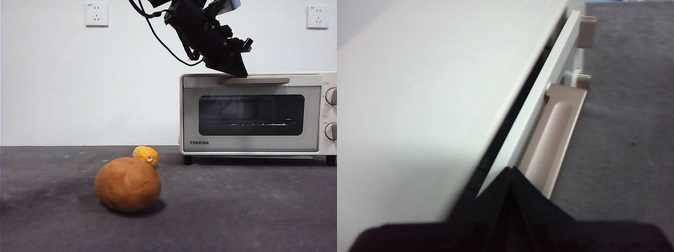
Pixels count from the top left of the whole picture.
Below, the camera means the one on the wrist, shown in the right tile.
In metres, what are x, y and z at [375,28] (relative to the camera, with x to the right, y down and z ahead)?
(-0.123, -0.092, 0.233)

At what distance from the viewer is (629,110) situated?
362mm

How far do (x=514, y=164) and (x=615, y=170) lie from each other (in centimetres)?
22.1

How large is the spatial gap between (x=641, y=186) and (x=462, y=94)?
0.25 m

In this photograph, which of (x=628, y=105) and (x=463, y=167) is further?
(x=628, y=105)

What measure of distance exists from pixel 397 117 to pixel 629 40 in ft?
1.45

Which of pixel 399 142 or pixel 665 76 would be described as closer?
pixel 399 142

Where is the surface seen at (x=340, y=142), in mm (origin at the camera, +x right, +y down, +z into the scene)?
(-112, 11, 168)

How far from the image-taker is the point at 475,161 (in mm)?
143

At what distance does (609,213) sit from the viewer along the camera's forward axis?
0.936 feet

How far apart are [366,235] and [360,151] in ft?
0.41

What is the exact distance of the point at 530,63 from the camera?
17.4 cm

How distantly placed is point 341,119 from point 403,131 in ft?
0.18

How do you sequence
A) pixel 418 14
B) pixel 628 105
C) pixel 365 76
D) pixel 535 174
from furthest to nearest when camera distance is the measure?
pixel 628 105
pixel 418 14
pixel 365 76
pixel 535 174

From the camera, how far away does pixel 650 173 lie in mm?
299

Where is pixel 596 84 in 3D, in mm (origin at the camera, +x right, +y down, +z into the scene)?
(153, -70, 409)

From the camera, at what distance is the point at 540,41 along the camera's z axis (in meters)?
0.18

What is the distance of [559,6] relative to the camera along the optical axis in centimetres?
20.0

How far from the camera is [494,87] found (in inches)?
6.63

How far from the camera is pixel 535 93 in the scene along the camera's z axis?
0.513 ft

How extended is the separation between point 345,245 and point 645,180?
305 mm

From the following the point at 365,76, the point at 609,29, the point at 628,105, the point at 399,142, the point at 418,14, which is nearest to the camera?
the point at 399,142

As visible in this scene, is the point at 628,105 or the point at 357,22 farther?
the point at 628,105
